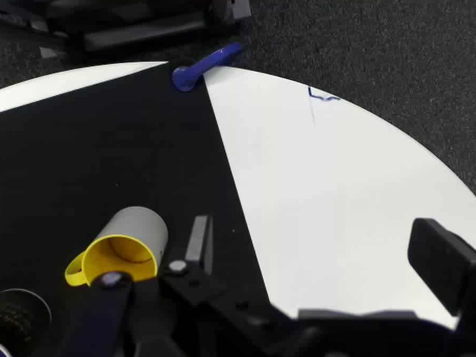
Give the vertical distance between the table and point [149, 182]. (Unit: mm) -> 0 mm
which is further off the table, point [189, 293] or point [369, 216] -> point [189, 293]
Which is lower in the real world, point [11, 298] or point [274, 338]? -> point [11, 298]
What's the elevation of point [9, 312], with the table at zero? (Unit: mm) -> 51 mm
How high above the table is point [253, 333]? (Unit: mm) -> 391 mm
